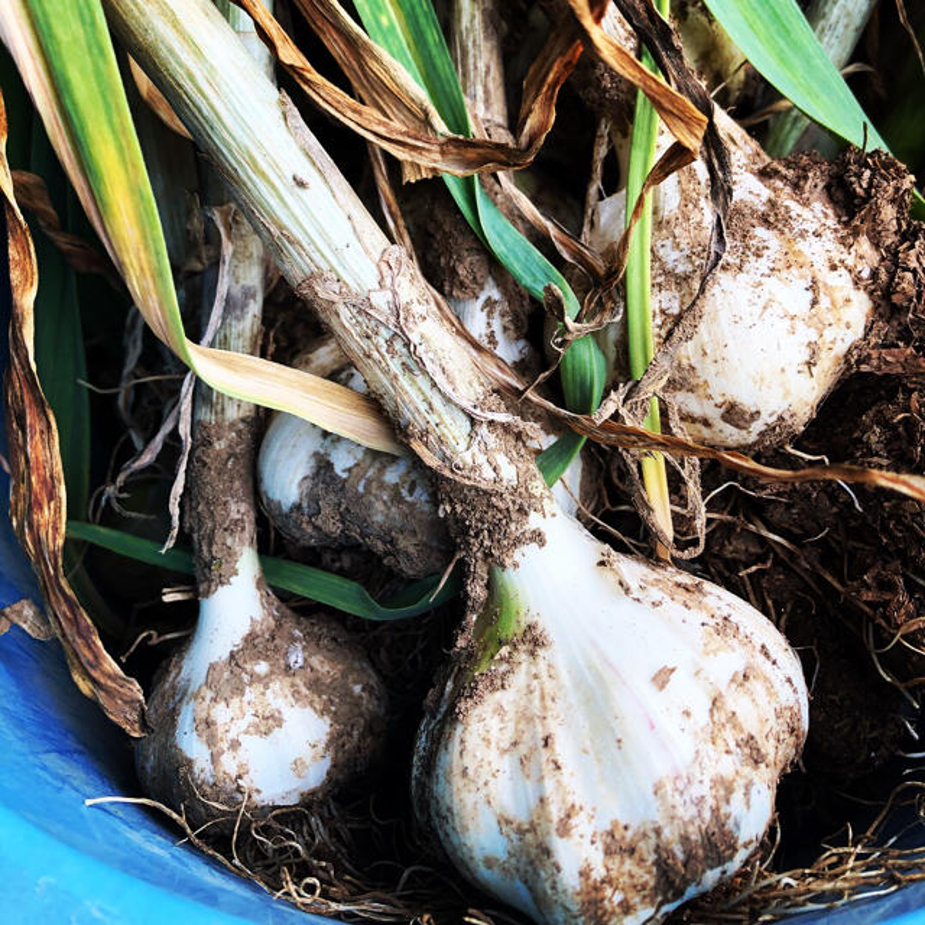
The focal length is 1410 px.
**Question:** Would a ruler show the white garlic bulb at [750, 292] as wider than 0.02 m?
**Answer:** yes

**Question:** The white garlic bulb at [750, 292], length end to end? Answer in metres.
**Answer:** At full length, the white garlic bulb at [750, 292] measures close to 0.083 m.

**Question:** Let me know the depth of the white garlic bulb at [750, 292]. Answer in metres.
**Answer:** The estimated depth of the white garlic bulb at [750, 292] from the camera is 0.253 m.

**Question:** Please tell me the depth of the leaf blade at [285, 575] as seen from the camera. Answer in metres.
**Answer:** Measured from the camera, the leaf blade at [285, 575] is 0.281 m away.

